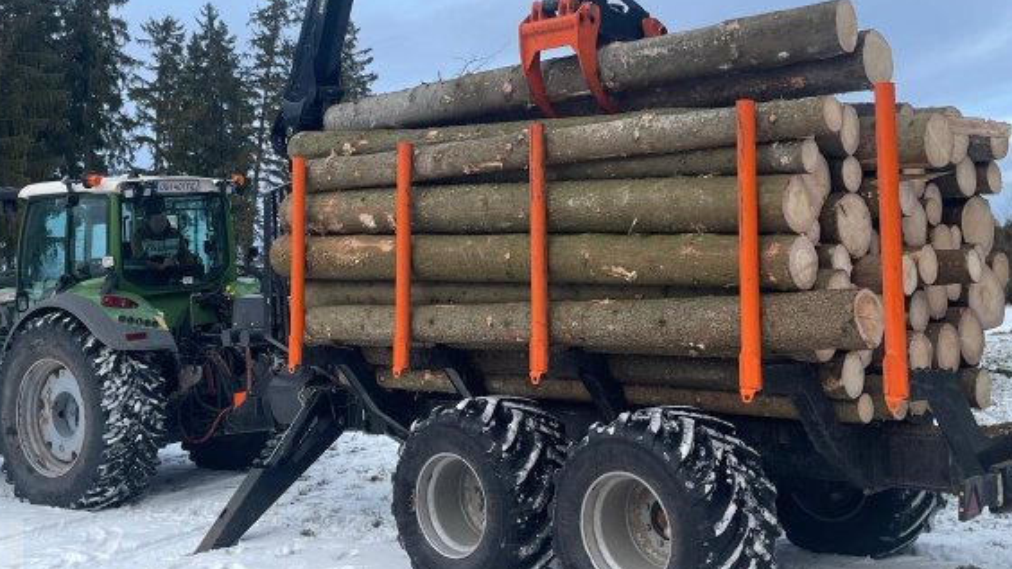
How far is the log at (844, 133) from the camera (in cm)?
590.6
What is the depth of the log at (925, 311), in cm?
622.7
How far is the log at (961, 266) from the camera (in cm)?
652.3
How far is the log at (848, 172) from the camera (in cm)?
598.4
